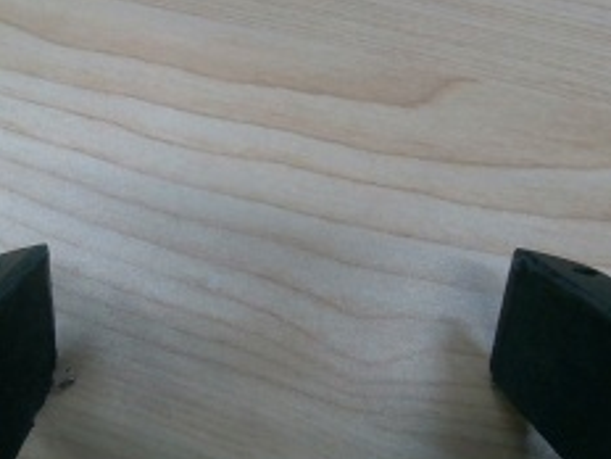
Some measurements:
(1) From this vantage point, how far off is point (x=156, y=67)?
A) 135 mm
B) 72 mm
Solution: A) 135 mm
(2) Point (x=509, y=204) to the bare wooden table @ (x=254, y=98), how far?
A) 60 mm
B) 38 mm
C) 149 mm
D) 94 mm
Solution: A) 60 mm
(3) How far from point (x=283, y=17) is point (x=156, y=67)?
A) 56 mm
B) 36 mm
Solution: B) 36 mm
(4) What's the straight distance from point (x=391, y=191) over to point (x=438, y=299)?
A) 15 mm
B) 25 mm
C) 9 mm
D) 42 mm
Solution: B) 25 mm
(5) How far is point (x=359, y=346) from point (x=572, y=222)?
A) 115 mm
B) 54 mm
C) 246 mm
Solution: B) 54 mm
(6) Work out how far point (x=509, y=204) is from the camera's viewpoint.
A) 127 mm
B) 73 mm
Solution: A) 127 mm
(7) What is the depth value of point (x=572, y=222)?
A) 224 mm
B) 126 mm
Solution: B) 126 mm
